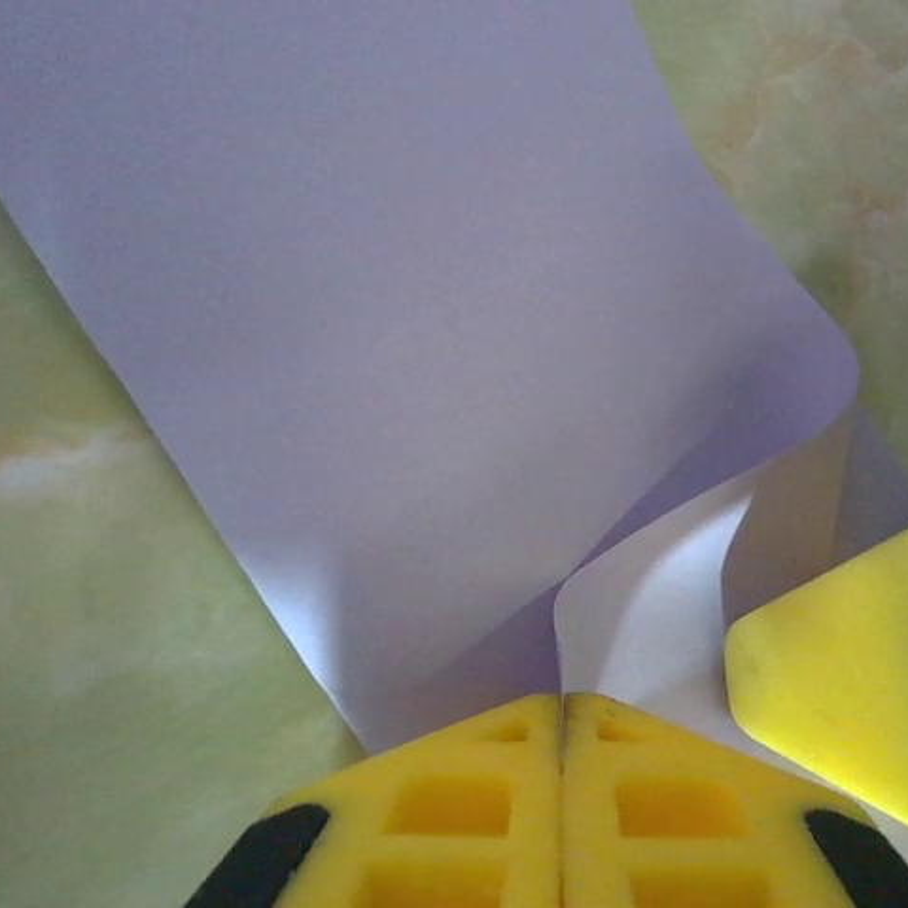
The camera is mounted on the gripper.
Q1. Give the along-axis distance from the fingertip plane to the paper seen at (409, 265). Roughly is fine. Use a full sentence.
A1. For the fingertips to be even with the paper seen at (409, 265), the arm must advance 3 centimetres.

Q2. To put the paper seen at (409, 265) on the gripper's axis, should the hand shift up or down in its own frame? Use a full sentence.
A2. In gripper coordinates, the vertical direction toward the paper seen at (409, 265) is up.

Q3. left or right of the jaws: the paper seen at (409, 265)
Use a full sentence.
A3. The paper seen at (409, 265) is positioned to the gripper's left.

